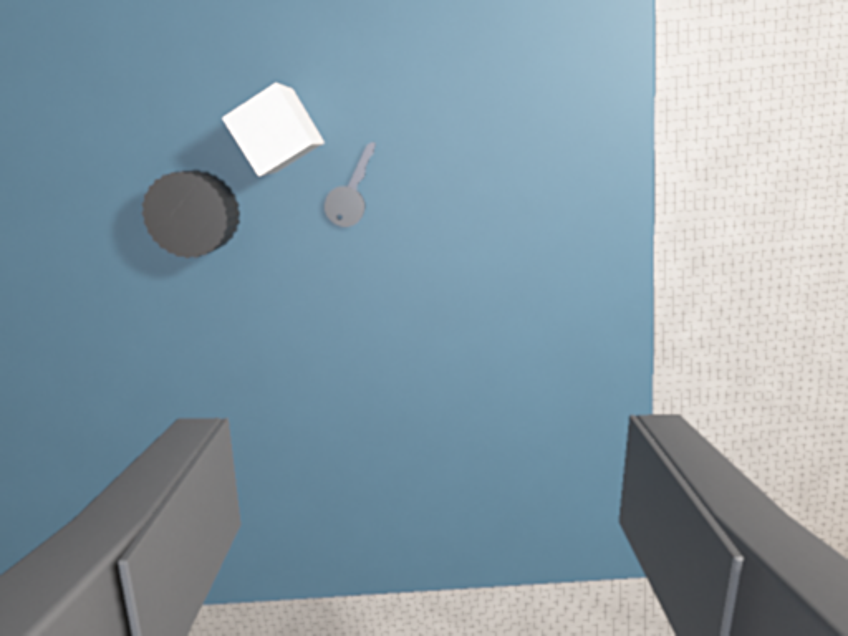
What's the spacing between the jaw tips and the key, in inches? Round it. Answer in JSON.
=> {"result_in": 12}
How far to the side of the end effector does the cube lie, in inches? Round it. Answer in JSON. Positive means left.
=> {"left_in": 3}
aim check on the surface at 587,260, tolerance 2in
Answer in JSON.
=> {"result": false}
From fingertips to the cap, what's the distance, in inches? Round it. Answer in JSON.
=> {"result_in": 12}
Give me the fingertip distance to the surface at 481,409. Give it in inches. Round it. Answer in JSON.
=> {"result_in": 13}
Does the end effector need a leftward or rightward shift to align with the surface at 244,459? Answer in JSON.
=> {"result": "left"}
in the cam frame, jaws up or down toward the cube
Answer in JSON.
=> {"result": "up"}
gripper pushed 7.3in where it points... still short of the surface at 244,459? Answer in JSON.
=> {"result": true}
